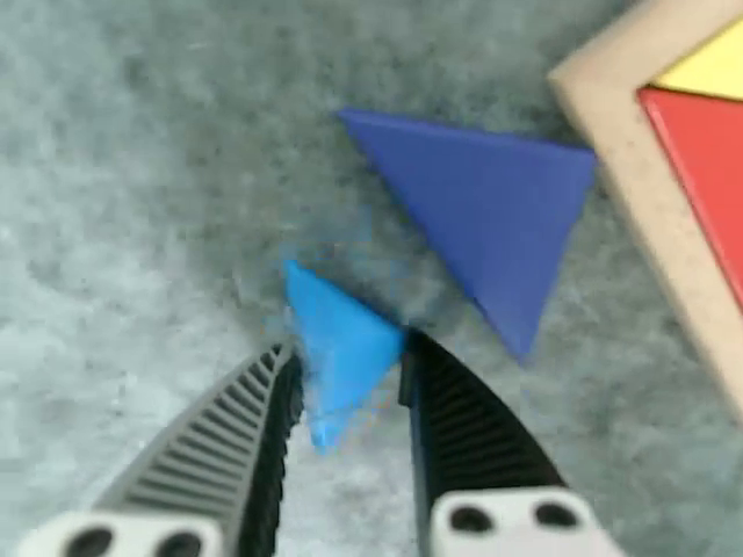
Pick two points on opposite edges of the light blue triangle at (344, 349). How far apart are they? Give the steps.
Physical size ≈ 2.3 cm
Opposite edges: (303, 357), (403, 340)
Size in pixels = sqrt((403 - 303)^2 + (357 - 340)^2) = 101 px
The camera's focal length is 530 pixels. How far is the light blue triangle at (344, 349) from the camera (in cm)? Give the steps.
Distance from the camera = focal length * physical size / size in pixels = 530 * 2.3 / 101 = 12.1 cm
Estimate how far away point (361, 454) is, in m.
0.134
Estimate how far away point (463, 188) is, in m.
0.100
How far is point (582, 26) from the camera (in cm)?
9.2
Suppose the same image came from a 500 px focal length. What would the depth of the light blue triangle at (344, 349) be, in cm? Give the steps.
Distance from the camera = focal length * physical size / size in pixels = 500 * 2.3 / 101 = 11.4 cm
